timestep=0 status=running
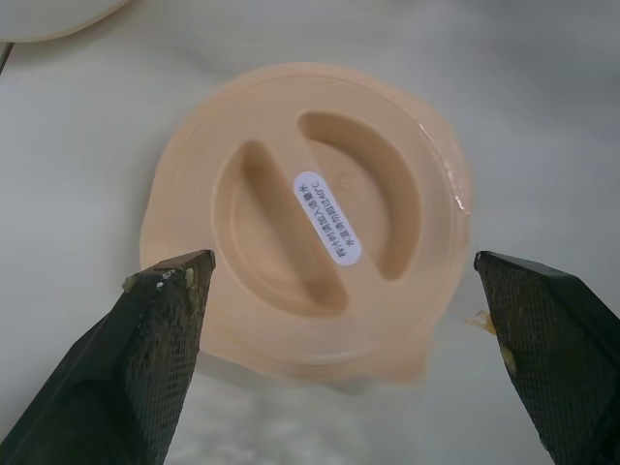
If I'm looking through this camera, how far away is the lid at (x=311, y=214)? 14.0 centimetres
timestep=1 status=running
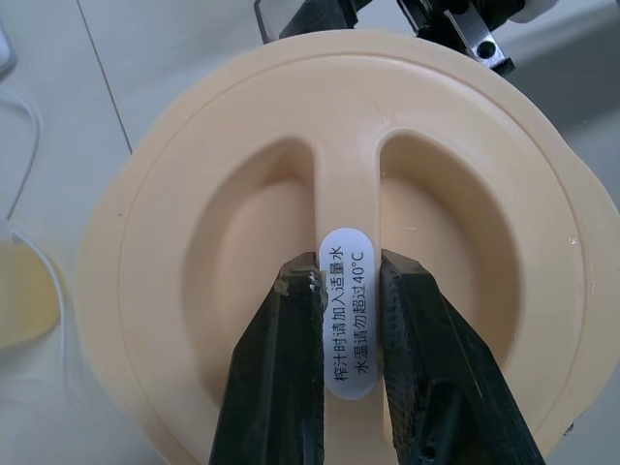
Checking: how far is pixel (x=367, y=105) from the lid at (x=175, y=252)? 6.4 centimetres
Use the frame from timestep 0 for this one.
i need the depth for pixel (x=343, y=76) 15.5 centimetres
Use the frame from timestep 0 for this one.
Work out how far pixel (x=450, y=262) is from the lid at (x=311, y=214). 5.8 centimetres
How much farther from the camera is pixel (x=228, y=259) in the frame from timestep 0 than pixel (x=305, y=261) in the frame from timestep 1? 4.3 centimetres
